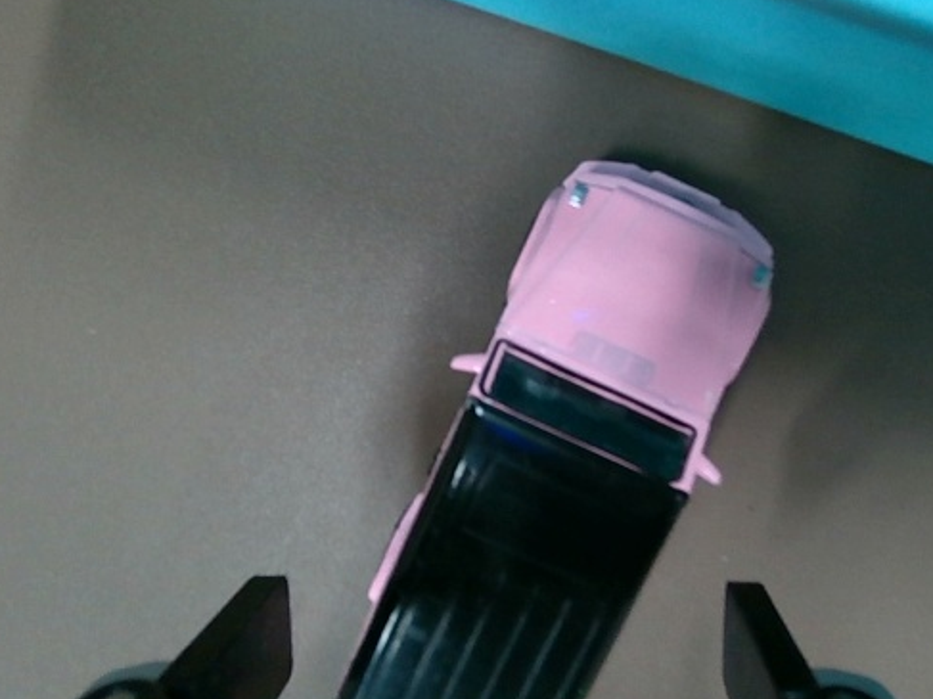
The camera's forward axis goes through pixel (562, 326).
If the gripper's fingertips are the origin and the axes are the camera's (x right, y down, z forward), what are the pink jeep toy's coordinates in centimetres?

[1.2, -3.6, -3.5]

